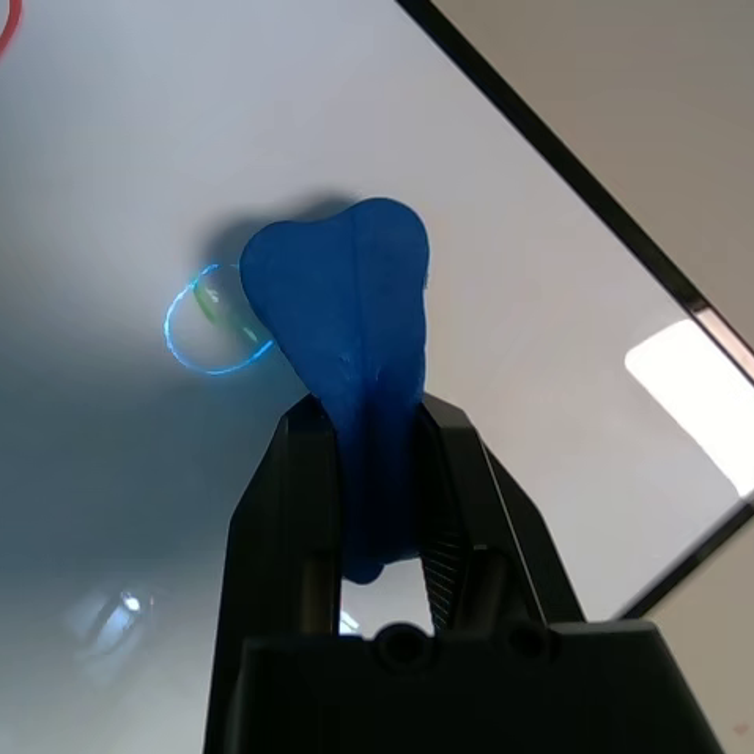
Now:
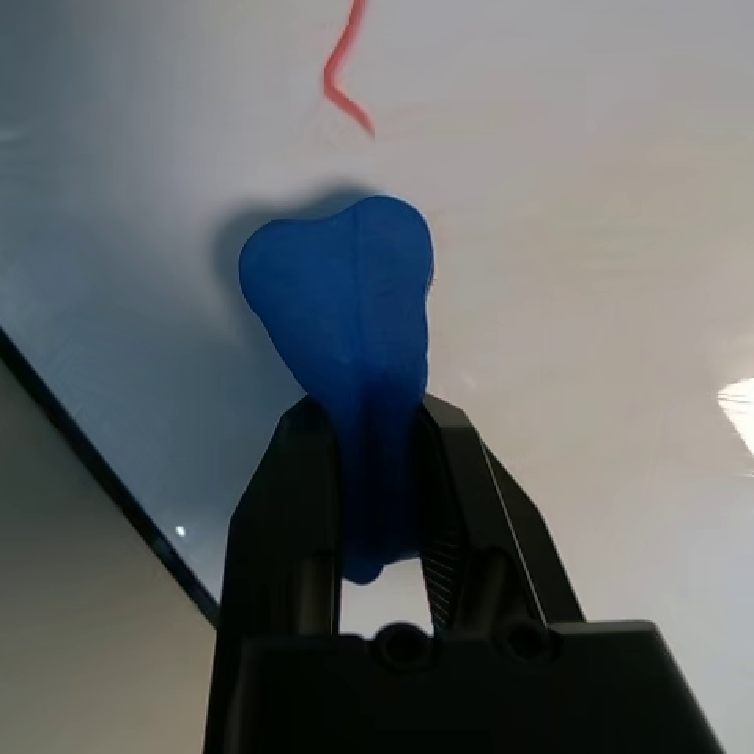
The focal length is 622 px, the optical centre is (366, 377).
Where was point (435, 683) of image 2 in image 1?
on the gripper
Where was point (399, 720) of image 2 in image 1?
on the gripper
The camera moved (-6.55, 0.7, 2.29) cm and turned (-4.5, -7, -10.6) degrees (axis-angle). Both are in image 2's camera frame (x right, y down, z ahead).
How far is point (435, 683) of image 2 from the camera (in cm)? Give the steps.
In image 1: it moves with the camera, so can't triangulate
Estimated depth: about 6.3 cm
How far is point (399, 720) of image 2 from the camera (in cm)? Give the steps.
In image 1: it moves with the camera, so can't triangulate
Estimated depth: about 6.0 cm
